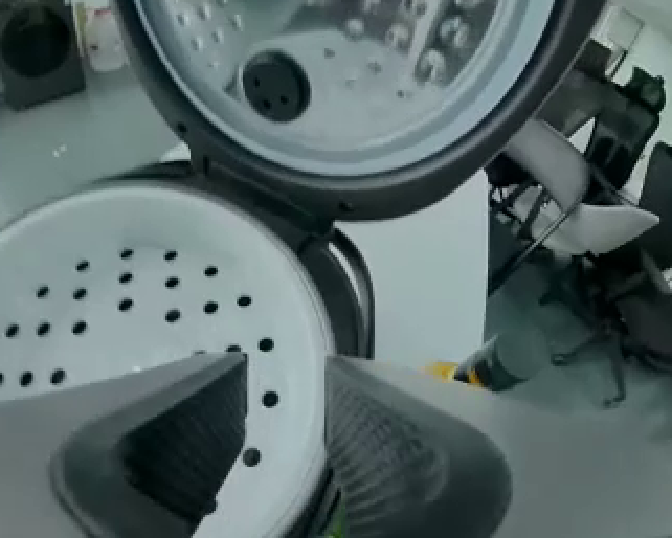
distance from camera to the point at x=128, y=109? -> 1.759 m.
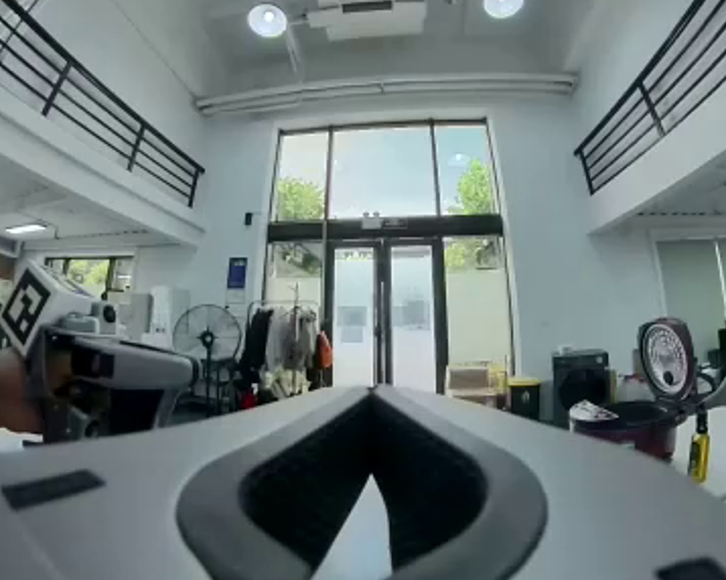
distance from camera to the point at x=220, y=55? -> 4.308 m.
